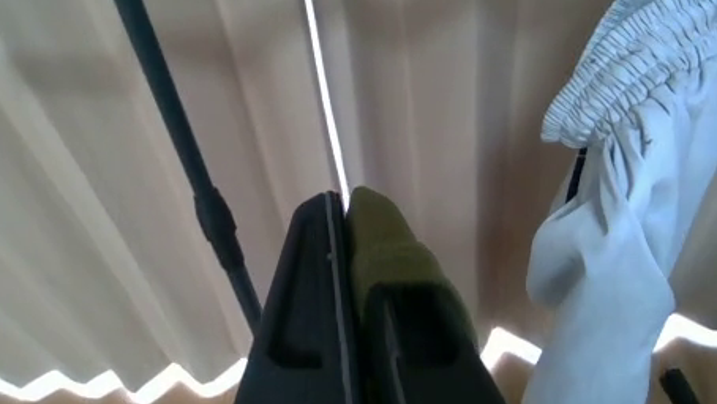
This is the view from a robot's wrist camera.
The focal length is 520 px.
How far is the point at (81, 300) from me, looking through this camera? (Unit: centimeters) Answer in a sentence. I'd estimate 106.6 centimeters.
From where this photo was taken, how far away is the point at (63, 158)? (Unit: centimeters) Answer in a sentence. The depth is 77.2 centimeters.
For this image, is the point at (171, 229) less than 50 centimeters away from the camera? no
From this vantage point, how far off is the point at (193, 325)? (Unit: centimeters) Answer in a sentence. I'd say 110.9 centimeters.
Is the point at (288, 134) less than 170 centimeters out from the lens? yes
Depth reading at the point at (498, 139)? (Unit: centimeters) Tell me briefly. Somewhere near 79.9 centimeters.
